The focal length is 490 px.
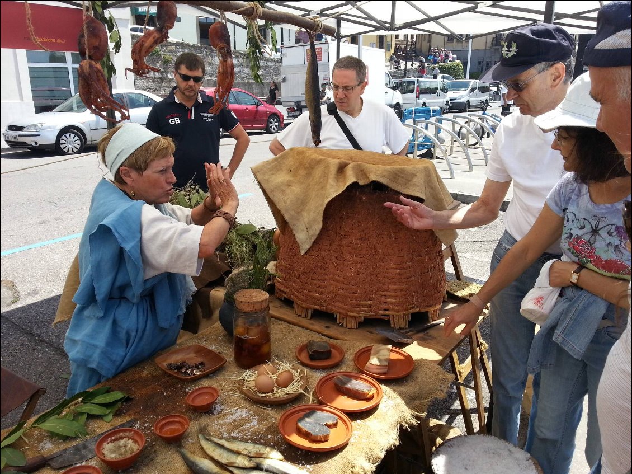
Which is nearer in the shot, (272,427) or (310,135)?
(272,427)

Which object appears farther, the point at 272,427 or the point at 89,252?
the point at 89,252

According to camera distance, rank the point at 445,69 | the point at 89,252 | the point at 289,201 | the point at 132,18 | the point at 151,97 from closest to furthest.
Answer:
1. the point at 89,252
2. the point at 289,201
3. the point at 151,97
4. the point at 132,18
5. the point at 445,69

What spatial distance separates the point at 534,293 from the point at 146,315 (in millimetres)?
1516

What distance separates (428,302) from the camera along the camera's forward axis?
2.22m

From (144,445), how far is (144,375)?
0.43m

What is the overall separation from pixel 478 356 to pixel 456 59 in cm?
4998

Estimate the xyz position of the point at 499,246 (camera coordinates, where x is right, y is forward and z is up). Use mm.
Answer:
(876, 2320, -45)

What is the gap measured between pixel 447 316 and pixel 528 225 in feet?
1.85

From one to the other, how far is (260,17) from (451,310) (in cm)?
159

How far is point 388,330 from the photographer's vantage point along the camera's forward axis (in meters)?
2.12

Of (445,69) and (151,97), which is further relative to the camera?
(445,69)

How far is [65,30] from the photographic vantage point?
1367 mm

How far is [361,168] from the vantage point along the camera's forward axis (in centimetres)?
199

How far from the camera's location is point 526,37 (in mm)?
2043

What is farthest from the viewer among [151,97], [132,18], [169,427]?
[132,18]

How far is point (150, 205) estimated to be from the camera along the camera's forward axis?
203cm

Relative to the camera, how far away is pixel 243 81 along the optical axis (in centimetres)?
2406

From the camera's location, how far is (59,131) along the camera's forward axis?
8758 mm

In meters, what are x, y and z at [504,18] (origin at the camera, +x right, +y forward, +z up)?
(3.11, 8.02, 3.60)

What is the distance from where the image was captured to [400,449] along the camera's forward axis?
2.44 meters

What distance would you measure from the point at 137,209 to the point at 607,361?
1.53m

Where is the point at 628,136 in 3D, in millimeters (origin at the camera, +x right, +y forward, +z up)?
(705, 1097, 226)
